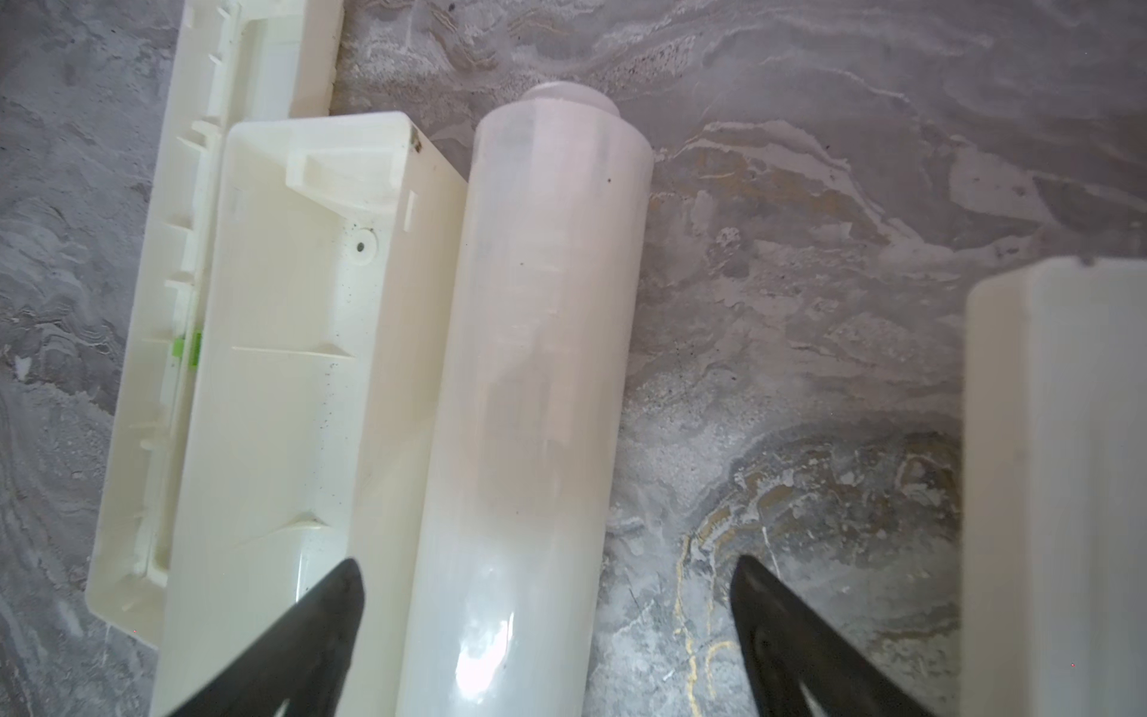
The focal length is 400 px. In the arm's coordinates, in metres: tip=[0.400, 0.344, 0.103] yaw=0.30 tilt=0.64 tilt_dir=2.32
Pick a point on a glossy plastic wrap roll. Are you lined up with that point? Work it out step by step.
Glossy plastic wrap roll: at (508, 566)
Where the gripper would land if lowered straight down: (588, 533)
Error right in the image ≈ -0.022 m
Error up in the image ≈ -0.008 m
Image right, in the arm's axes = (cos(yaw), sin(yaw)) = (cos(0.30), sin(0.30)) = (0.955, 0.296)
Image up, in the arm's axes = (-sin(yaw), cos(yaw)) = (-0.296, 0.955)
Move = error right × image right + error up × image up = -0.022 × (0.955, 0.296) + (-0.008) × (-0.296, 0.955) = (-0.019, -0.014) m
Target = tip + move = (0.400, 0.344) + (-0.019, -0.014) = (0.381, 0.330) m
Distance to move = √((-0.019)² + (-0.014)²) = 0.024 m
Lined up (within 0.02 m)? 0.024 ≥ 0.02, so no
